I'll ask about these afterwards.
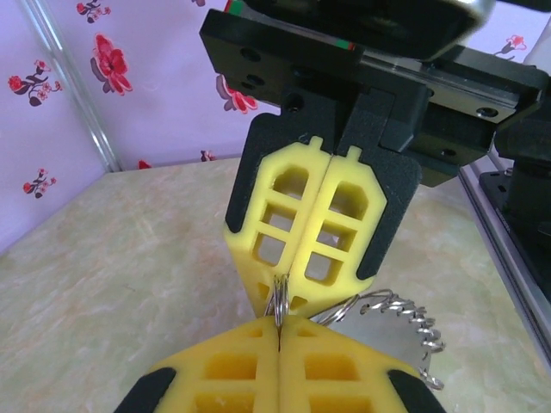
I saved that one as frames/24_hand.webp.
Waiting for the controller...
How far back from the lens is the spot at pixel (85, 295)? 41.5 cm
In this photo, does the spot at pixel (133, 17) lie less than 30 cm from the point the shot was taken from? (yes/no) no
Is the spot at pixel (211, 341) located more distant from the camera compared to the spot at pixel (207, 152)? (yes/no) no
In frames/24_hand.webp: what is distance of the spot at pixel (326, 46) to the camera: 9.7 cm
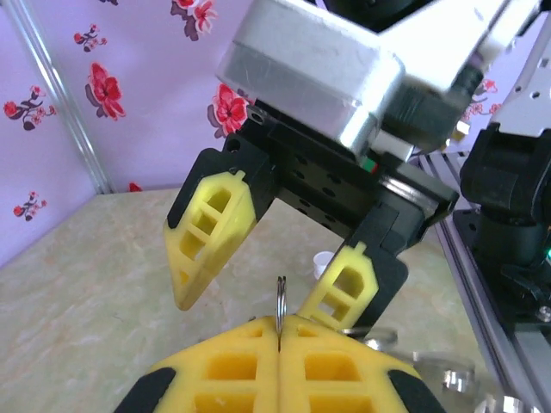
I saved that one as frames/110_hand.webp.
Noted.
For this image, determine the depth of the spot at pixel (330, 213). 17.3 cm
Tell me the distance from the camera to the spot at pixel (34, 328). 43.2 cm
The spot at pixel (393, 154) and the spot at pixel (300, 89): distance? 7.3 cm
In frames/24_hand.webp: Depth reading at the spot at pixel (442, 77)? 10.1 cm
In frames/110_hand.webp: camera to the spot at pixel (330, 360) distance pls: 7.2 cm
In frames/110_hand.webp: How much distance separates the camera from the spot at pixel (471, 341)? 30.8 cm
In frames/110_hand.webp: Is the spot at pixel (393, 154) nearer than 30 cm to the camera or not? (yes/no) yes
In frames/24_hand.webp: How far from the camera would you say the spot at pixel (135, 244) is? 49.3 cm
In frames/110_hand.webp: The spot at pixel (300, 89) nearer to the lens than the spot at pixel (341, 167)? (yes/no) yes
